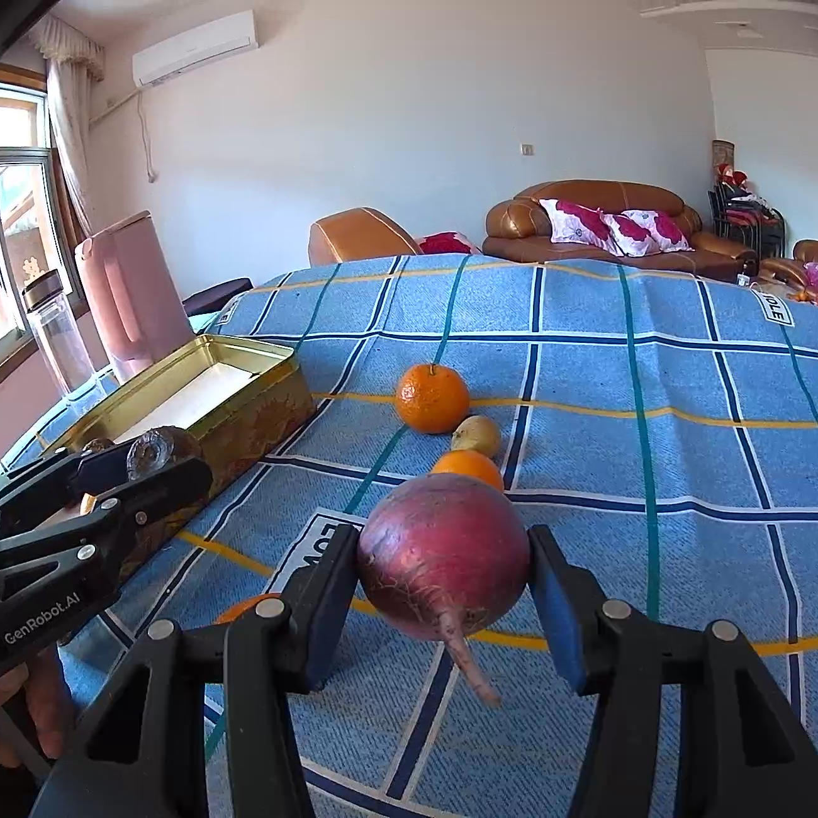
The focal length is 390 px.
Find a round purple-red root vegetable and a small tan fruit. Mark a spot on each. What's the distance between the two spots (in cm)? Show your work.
Round purple-red root vegetable: at (443, 546), depth: about 9.4 cm
Small tan fruit: at (479, 433), depth: about 21.1 cm
Offset in the image plane: about 3.5 cm
Depth offset = 21.1 - 9.4 = 11.7 cm
Distance = sqrt(offset in the image plane^2 + depth offset^2) = sqrt(3.5^2 + 11.7^2) = 12.2 cm
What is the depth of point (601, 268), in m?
0.316
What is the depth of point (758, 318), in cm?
23.9
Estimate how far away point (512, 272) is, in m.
0.321
